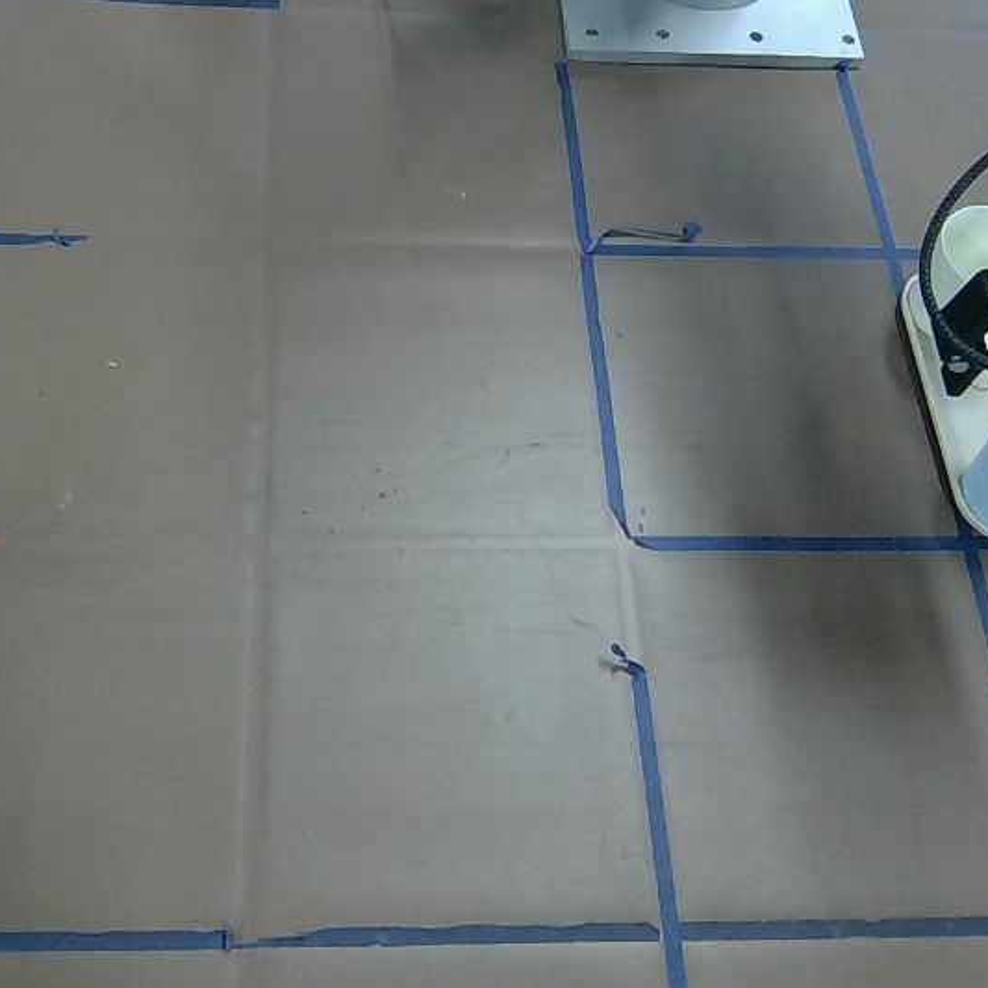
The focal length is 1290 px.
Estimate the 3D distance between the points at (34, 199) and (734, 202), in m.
0.544
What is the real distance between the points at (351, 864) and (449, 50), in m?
0.645
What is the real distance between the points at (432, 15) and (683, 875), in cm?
69.4
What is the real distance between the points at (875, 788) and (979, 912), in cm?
8.5
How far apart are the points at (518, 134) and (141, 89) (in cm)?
30.4
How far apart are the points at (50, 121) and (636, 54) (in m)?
0.485
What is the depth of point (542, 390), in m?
0.917
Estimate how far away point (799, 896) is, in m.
0.763
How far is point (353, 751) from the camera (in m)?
0.791
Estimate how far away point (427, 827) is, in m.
0.770
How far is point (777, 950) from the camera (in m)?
0.744
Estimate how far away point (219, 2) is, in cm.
109.0
